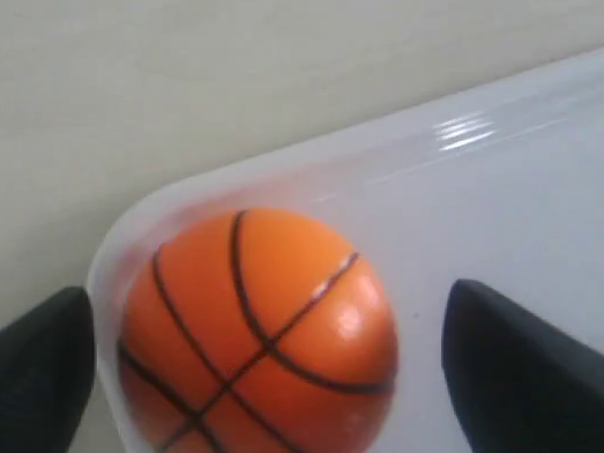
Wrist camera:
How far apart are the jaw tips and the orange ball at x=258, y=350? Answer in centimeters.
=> Roughly 2.3 centimeters
